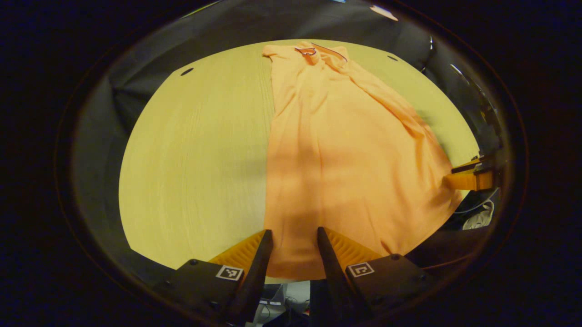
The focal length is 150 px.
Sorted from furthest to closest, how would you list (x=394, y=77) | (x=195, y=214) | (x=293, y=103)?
(x=394, y=77) > (x=293, y=103) > (x=195, y=214)

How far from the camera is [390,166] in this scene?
0.500 ft

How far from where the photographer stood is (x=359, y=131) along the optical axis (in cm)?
17.2

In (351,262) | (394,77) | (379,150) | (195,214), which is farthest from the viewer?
(394,77)

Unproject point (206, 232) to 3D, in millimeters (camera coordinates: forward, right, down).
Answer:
(131, -99, 91)

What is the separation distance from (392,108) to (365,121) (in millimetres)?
78

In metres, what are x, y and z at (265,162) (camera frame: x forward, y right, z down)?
(0.163, -0.030, -0.003)

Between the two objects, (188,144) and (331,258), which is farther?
(188,144)

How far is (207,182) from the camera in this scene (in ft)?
0.505

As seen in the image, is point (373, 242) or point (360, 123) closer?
point (373, 242)

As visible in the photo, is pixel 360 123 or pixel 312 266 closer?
pixel 312 266

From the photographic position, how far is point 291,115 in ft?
0.597

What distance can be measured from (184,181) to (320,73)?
309 mm

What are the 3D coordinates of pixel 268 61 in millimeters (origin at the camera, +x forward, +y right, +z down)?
(265, -56, -288)

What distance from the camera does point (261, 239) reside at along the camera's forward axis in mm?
115

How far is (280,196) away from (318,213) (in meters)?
0.044

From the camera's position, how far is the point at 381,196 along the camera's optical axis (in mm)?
139

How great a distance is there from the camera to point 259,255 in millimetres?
88

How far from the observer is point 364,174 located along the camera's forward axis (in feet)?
0.494

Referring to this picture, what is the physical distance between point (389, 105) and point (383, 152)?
11.4 centimetres

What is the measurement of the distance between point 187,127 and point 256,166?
15.6cm

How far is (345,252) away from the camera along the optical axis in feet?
0.284

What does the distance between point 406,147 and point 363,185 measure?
0.105 metres
